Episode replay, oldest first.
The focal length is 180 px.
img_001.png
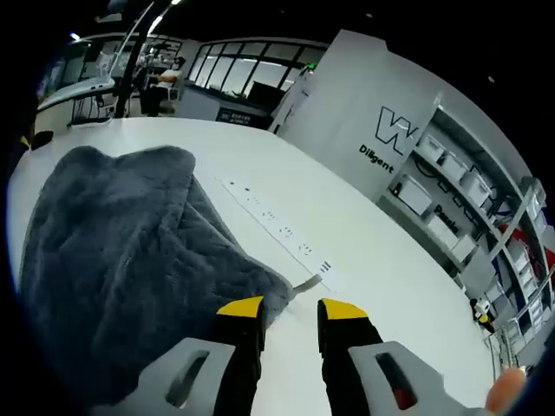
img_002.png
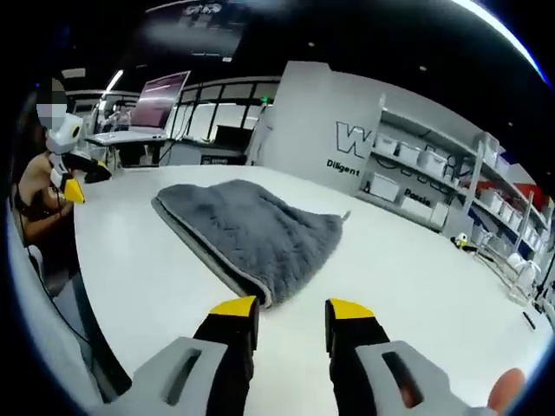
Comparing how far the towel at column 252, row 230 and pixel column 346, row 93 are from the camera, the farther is pixel column 346, row 93.
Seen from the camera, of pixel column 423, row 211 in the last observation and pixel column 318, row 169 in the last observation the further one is pixel column 318, row 169 in the last observation.
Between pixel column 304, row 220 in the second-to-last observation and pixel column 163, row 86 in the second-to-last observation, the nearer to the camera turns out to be pixel column 304, row 220 in the second-to-last observation.
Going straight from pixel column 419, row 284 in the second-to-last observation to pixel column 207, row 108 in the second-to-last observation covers 96.6in.
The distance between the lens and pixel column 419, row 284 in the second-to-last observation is 14.7in.
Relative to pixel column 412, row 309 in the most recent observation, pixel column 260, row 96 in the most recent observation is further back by 125.0in.
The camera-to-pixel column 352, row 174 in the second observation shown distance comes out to 101.7in.
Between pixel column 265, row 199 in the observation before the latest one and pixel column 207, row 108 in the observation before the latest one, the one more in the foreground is pixel column 265, row 199 in the observation before the latest one.
